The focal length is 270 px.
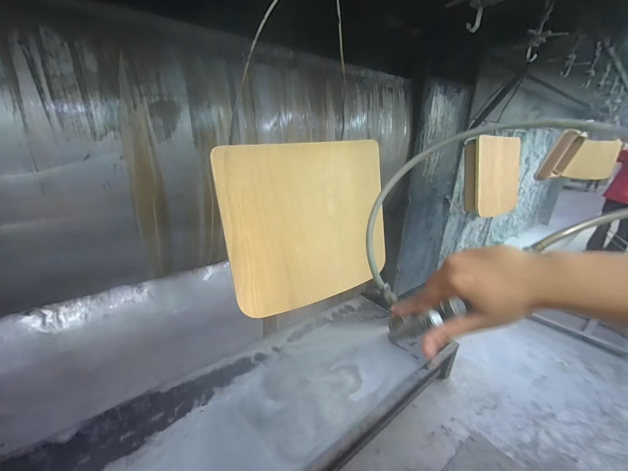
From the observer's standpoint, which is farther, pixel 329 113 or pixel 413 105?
pixel 413 105

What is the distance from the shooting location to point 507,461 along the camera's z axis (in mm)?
1351

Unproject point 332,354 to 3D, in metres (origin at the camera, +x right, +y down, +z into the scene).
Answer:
(0.151, 0.993, 2.217)

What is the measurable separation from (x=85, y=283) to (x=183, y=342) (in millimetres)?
733

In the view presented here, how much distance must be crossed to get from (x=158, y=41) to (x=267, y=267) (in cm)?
110.5

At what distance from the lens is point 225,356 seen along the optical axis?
6.765 feet

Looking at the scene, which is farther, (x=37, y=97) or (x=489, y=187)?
(x=489, y=187)

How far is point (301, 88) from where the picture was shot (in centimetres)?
153.6

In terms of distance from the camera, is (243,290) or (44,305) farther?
(44,305)

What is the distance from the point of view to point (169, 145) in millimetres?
1194

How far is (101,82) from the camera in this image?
101.6cm

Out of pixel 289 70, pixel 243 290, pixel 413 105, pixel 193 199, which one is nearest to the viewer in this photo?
pixel 243 290

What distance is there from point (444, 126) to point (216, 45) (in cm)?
211.6

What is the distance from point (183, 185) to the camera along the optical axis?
4.196ft

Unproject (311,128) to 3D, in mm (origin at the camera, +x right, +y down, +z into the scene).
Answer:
(-17, -659, 1631)

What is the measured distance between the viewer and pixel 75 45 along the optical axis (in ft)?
3.151

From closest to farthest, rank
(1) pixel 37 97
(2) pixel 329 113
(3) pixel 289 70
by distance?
(1) pixel 37 97
(3) pixel 289 70
(2) pixel 329 113

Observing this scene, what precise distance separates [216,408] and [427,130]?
2.715 meters

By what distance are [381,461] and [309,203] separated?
6.618 ft

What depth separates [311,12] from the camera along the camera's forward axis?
144.6 cm

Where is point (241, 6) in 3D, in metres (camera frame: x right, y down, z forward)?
(-0.327, -1.034, 1.195)

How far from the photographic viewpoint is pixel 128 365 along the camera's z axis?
1.657 meters

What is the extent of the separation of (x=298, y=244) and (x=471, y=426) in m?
2.362
